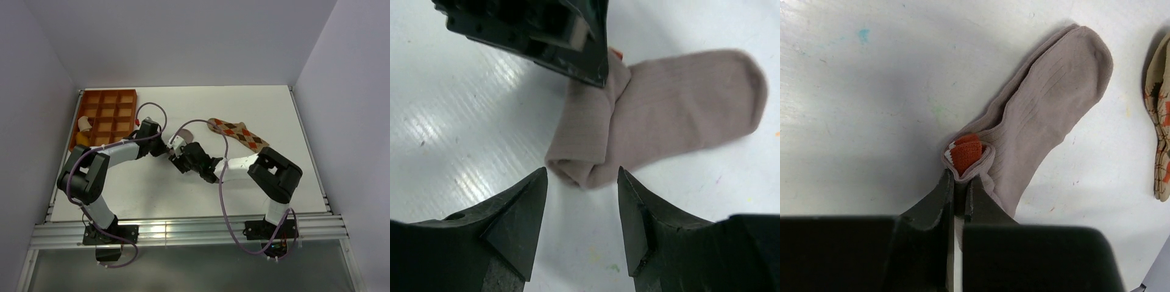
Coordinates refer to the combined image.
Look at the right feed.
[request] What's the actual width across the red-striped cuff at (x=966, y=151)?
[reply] I'd estimate 2.2cm.
